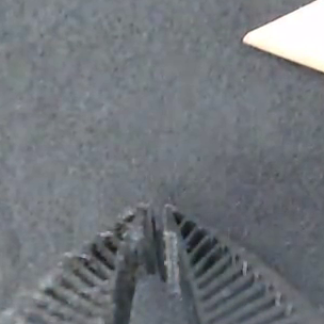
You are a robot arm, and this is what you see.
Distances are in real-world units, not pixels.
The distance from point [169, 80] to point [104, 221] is forty-two millimetres.
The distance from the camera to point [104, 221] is one hundred thirty-three millimetres.
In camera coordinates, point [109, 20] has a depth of one hundred twenty-eight millimetres.
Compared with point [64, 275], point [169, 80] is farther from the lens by twenty-six millimetres.
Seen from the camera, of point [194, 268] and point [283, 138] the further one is point [283, 138].
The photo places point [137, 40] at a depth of one hundred twenty-eight millimetres.
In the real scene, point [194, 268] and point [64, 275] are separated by twenty-eight millimetres, point to point.
